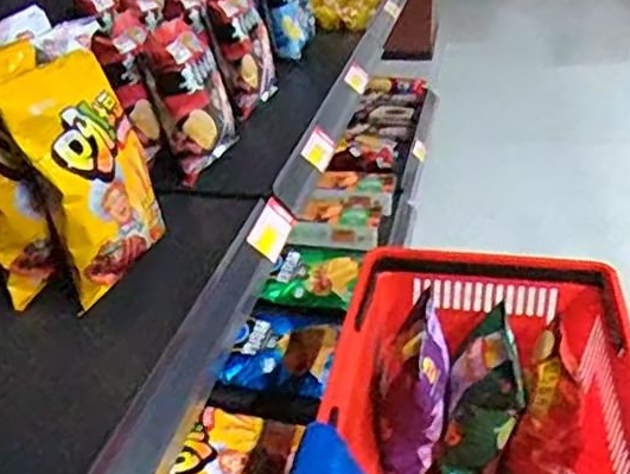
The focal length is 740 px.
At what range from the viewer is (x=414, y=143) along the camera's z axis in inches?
63.15

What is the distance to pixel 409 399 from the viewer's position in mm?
881

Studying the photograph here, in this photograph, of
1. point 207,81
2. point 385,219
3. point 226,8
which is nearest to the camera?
point 207,81

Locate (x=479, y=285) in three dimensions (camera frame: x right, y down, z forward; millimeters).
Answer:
(216, 64, 965)

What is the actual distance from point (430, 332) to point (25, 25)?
596mm

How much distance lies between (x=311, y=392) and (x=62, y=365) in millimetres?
346

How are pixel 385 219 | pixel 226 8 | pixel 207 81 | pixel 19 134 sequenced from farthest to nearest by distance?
pixel 385 219
pixel 226 8
pixel 207 81
pixel 19 134

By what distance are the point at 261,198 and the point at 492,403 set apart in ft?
1.187

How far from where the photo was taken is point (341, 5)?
1357 mm

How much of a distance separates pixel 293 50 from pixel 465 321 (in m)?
0.511

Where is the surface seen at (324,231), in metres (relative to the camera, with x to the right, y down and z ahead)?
(0.016, -0.010, 1.261)

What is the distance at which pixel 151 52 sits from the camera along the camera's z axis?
2.513 feet

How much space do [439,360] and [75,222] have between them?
0.478m

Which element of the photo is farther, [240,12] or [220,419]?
[240,12]

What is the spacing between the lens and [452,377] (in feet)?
3.032

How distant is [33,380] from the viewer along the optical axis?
2.368 feet

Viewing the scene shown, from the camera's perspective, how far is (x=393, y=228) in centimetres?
131.5

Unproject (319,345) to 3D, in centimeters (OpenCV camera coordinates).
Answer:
(0.7, 14.8, 100.5)

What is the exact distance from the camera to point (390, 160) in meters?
1.502

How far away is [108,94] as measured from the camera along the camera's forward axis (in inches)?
25.92

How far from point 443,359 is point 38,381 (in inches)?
18.11

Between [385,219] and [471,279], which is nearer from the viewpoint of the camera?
[471,279]

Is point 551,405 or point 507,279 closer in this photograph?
point 551,405
